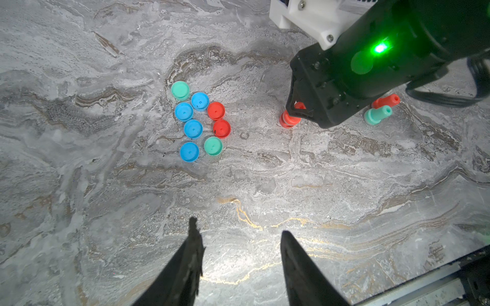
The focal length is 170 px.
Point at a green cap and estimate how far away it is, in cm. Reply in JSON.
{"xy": [181, 91], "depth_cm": 25.5}
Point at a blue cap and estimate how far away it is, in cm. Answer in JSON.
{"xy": [199, 100], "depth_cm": 25.8}
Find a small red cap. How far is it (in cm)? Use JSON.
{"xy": [222, 128], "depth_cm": 25.2}
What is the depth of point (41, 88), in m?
0.230
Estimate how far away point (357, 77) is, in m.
0.133
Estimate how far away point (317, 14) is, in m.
0.150
